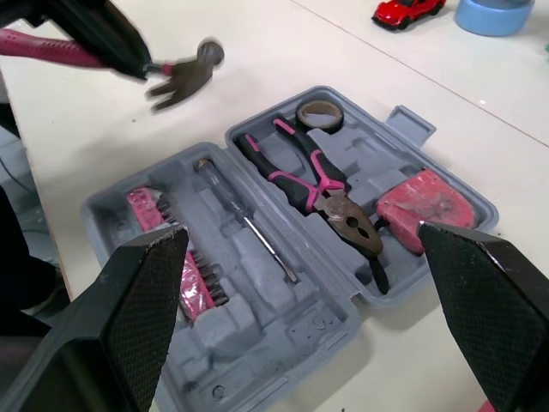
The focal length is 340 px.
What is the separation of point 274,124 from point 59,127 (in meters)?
0.240

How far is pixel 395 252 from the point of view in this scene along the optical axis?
0.228 meters

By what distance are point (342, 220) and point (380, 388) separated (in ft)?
0.350

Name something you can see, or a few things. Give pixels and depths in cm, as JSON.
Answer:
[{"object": "screwdriver", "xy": [250, 221], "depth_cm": 24.9}]

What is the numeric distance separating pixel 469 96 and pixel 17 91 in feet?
1.691

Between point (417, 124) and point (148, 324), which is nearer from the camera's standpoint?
point (148, 324)

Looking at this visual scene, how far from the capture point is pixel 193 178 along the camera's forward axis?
0.285m

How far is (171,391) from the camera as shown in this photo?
18.4cm

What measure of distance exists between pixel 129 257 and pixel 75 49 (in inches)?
9.81

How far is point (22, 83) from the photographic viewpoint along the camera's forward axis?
418 mm

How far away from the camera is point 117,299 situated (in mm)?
62

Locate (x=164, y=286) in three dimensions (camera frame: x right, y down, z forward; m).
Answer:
(-0.027, 0.019, 0.082)

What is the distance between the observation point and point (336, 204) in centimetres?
24.8

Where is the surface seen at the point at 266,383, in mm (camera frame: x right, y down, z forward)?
(-4, 95, 182)

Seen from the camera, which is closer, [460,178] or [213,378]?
[213,378]

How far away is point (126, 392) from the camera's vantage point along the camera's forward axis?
62mm

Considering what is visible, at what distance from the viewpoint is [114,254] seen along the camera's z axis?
0.243 ft

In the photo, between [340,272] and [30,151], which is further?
[30,151]
